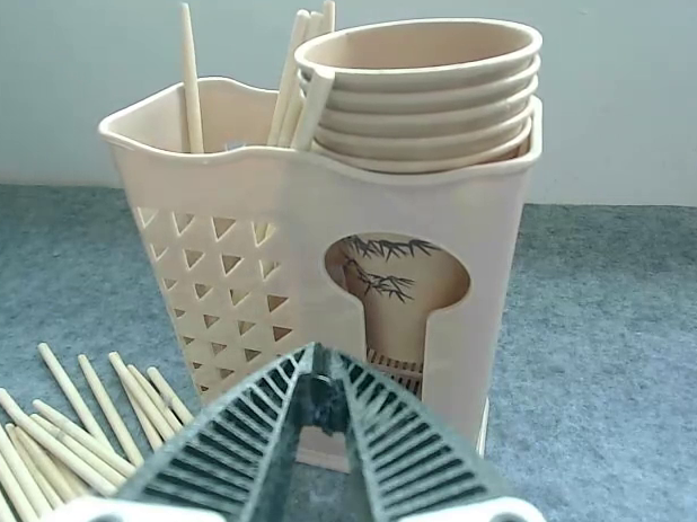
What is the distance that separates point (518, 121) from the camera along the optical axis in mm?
144

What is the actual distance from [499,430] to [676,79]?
31.1 cm

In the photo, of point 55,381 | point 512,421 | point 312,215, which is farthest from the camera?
point 55,381

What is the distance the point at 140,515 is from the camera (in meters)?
0.074

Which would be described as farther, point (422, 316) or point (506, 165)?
point (422, 316)

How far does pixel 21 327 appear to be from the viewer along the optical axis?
34.0cm

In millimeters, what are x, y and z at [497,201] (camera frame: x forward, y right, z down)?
(146, 43, -17)

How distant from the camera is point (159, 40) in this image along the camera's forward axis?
437 millimetres

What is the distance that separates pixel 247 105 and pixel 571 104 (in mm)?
292

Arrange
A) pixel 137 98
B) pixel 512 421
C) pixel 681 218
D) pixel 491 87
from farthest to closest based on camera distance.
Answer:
pixel 137 98
pixel 681 218
pixel 512 421
pixel 491 87

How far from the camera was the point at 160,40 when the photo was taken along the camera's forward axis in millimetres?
437

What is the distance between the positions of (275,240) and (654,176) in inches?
15.10

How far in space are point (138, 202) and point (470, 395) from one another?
144 mm

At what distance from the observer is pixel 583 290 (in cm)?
34.6

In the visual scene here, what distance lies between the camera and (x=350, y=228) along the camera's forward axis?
161 mm

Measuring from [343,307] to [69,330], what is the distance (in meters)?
0.236

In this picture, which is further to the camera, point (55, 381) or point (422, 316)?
point (55, 381)

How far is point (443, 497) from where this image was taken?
8.1cm

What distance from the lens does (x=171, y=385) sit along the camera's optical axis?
291 mm

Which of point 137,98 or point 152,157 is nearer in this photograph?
point 152,157

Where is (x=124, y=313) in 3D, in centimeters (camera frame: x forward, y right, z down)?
(34.7, -15.1, 3.6)

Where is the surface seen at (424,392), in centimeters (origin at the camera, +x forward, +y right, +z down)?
(19.9, 3.0, 5.2)
